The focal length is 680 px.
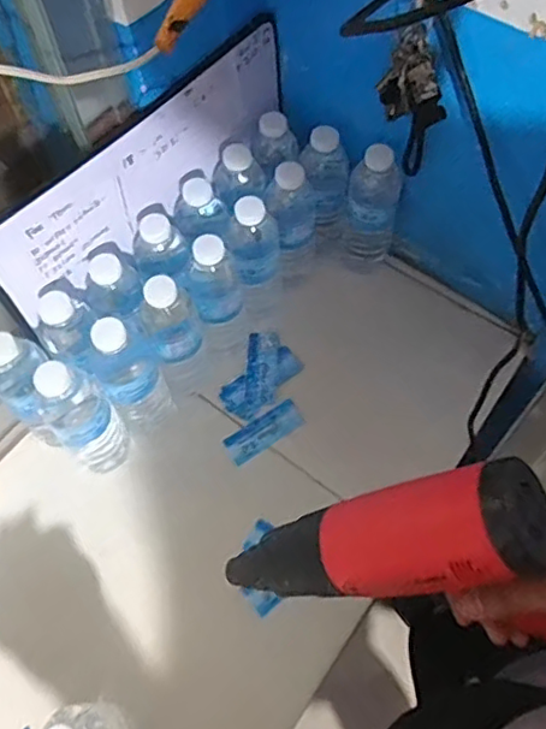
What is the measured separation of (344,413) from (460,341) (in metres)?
0.20

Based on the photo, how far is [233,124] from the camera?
2.487 feet

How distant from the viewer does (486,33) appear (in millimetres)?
570

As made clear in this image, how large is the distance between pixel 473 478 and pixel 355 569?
0.364ft

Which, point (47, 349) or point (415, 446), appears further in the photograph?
point (415, 446)

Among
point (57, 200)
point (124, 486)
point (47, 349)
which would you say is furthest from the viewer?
point (124, 486)

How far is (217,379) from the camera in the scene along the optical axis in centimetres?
83.3

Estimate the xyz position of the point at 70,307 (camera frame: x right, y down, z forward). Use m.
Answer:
(-0.198, -0.057, 0.663)

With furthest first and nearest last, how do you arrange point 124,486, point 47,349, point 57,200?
point 124,486
point 47,349
point 57,200

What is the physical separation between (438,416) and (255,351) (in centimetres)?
23.4

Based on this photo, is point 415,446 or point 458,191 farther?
point 415,446

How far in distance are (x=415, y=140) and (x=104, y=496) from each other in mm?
522

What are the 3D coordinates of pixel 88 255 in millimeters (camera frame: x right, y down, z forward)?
(-191, -114, 695)

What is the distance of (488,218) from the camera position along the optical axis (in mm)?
716

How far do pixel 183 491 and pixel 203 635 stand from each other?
149mm

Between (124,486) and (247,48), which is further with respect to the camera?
(124,486)

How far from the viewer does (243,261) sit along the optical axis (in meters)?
0.75

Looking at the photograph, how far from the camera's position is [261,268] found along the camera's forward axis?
766 mm

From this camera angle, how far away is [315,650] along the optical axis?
27.17 inches

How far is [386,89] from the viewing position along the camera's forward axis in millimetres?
626

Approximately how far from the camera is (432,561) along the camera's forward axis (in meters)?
0.45

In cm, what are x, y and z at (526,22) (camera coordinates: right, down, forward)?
(21.1, -28.4, 53.2)

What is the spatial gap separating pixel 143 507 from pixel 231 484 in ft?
0.33
